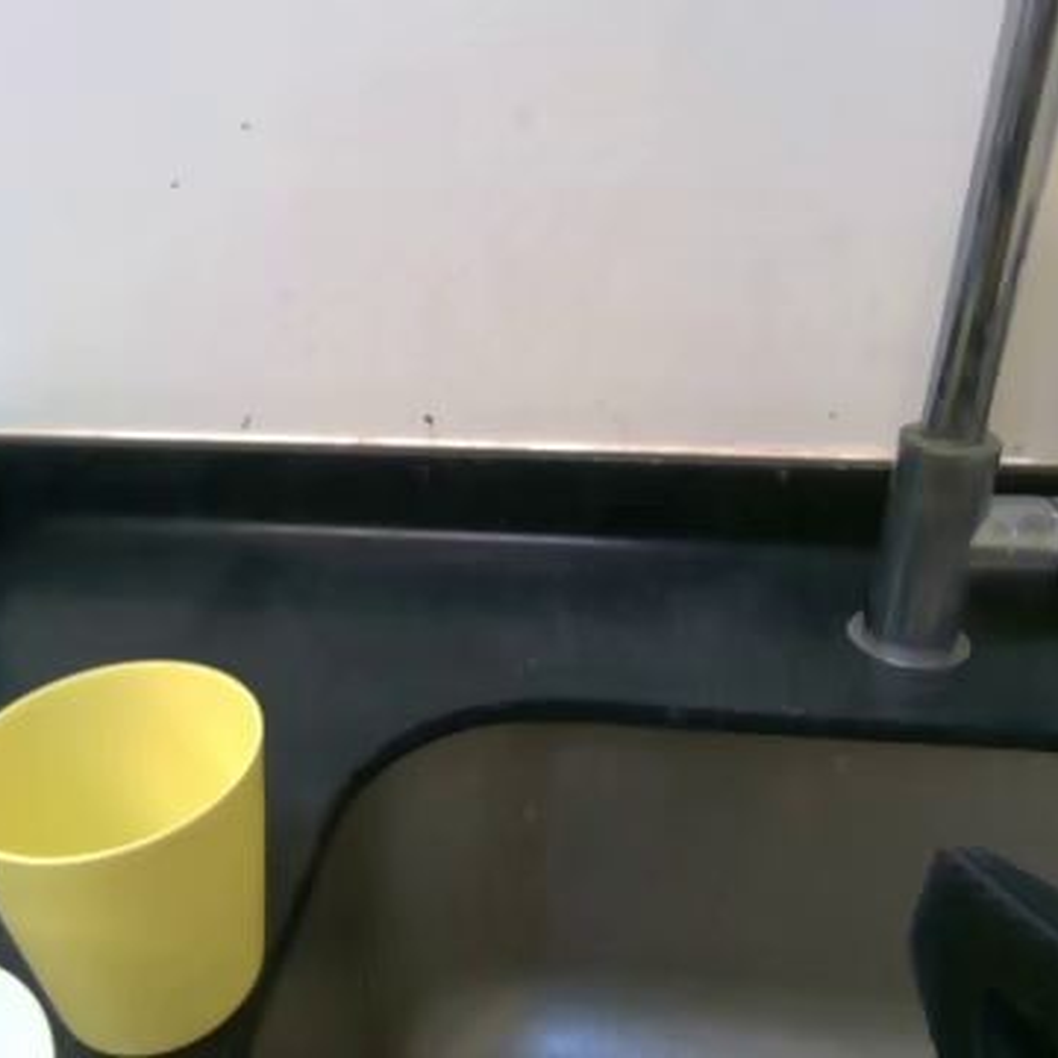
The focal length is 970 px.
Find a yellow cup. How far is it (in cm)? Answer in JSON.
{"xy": [104, 777], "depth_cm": 27.8}
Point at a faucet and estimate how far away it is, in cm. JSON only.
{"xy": [965, 530], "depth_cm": 38.2}
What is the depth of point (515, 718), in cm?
39.0
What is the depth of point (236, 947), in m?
0.258
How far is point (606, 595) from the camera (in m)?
0.465
